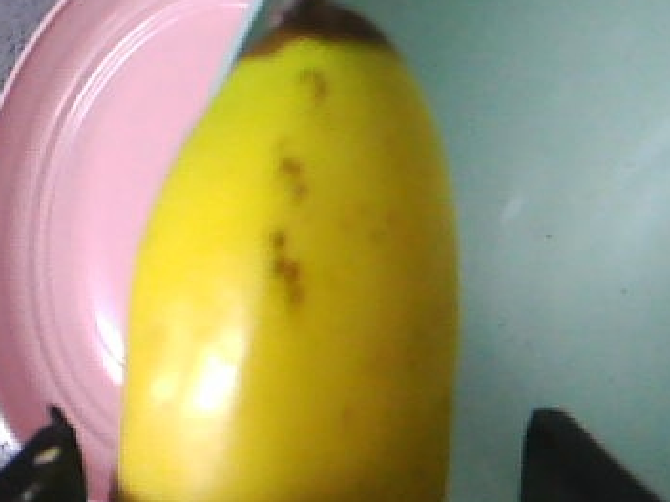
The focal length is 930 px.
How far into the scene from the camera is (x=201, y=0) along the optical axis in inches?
13.02

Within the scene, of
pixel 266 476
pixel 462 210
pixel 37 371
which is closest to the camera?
pixel 266 476

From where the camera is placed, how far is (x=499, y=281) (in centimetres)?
23.7

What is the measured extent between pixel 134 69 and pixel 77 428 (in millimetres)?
136

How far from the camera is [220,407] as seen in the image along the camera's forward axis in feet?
0.31

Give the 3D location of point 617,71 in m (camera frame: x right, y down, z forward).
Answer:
(0.066, -0.042, 0.221)

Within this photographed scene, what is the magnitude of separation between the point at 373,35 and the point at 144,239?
0.117ft

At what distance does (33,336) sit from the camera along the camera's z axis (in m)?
0.36

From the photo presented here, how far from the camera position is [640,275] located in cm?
23.2

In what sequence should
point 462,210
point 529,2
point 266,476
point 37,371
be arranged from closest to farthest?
point 266,476, point 529,2, point 462,210, point 37,371

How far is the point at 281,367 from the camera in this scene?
93 millimetres

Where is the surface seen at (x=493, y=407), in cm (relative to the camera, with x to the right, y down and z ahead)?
(4.1, 4.0, 24.4)

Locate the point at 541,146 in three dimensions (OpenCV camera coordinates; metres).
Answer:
(0.050, -0.026, 0.231)

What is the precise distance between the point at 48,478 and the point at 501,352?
16.2 cm

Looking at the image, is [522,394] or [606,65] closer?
[606,65]

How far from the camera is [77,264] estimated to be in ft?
1.19

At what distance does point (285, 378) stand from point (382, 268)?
0.01 meters

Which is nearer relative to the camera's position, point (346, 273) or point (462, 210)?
point (346, 273)

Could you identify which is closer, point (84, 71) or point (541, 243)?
point (541, 243)

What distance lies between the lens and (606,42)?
218 mm

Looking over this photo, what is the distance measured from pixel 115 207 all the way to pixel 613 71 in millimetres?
201

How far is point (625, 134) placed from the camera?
0.23m

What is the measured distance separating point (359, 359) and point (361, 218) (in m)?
0.01
